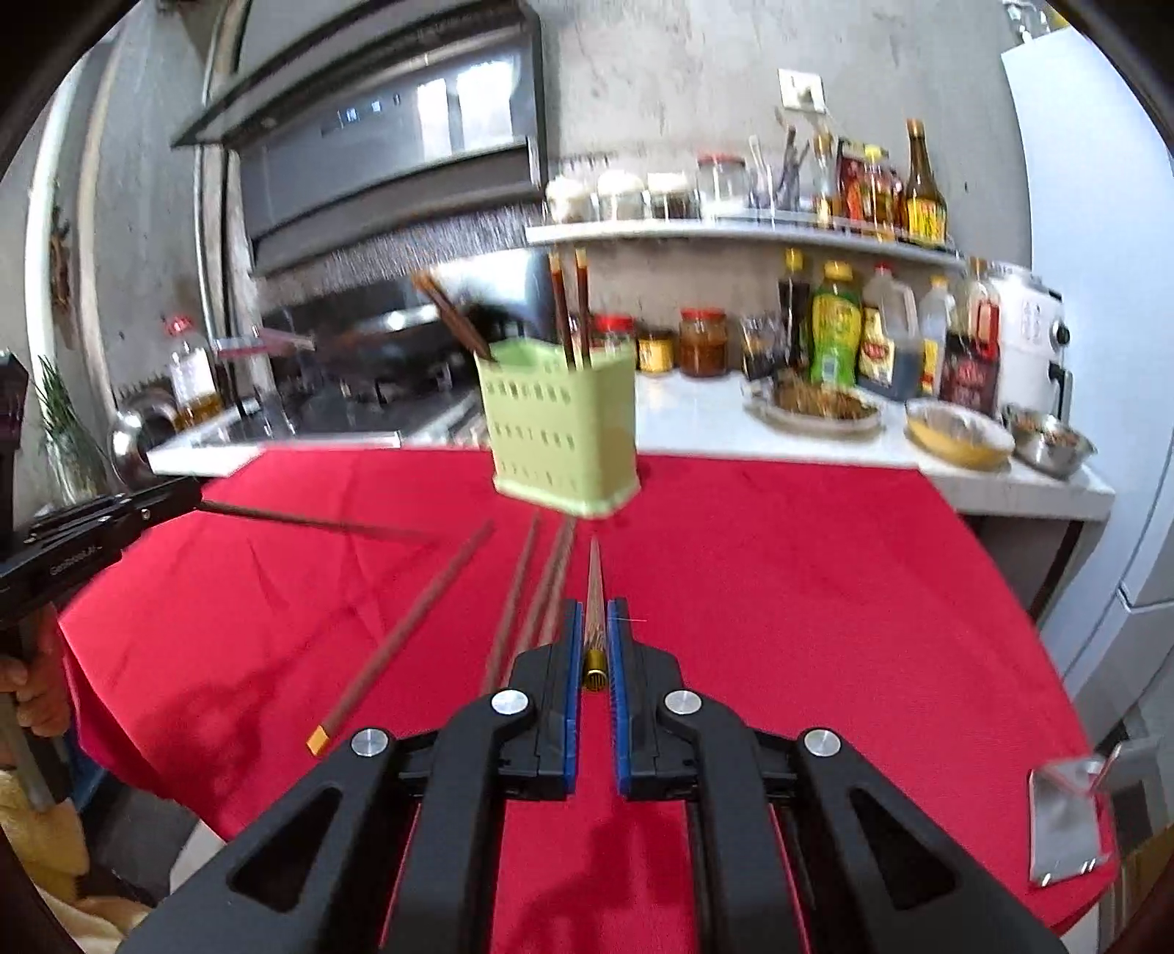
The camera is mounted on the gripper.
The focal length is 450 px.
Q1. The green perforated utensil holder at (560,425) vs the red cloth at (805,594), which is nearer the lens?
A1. The red cloth, I think.

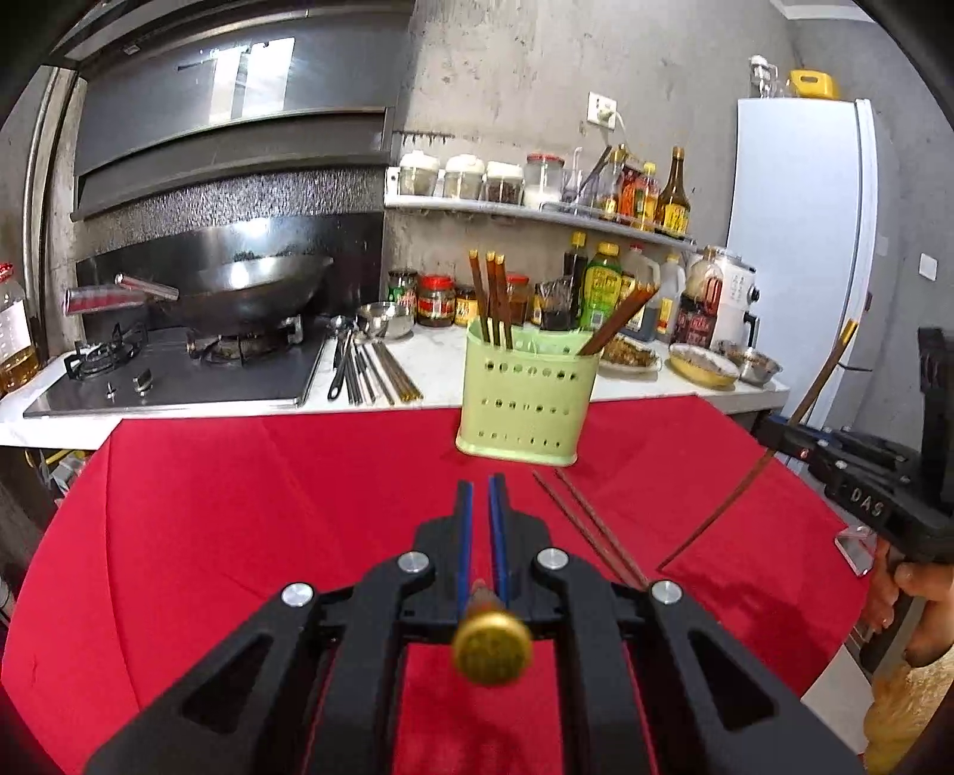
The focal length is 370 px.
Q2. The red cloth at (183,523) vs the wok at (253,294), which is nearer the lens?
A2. The red cloth, I think.

